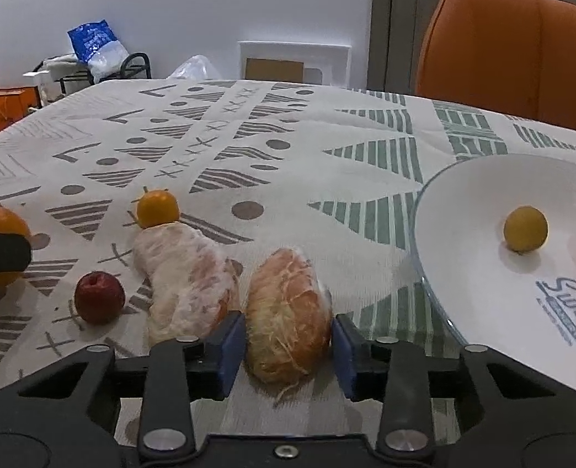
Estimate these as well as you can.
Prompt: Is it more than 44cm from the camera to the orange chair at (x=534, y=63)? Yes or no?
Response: yes

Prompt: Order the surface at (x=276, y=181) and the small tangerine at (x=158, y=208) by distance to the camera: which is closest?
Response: Closer: the small tangerine at (x=158, y=208)

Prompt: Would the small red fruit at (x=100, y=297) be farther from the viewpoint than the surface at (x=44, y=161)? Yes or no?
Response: no

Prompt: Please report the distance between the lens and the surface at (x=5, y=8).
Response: The surface at (x=5, y=8) sits about 169.8cm away.

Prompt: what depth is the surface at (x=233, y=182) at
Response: Looks like 25.9cm.

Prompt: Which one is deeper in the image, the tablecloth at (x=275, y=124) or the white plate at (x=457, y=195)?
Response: The tablecloth is further away.

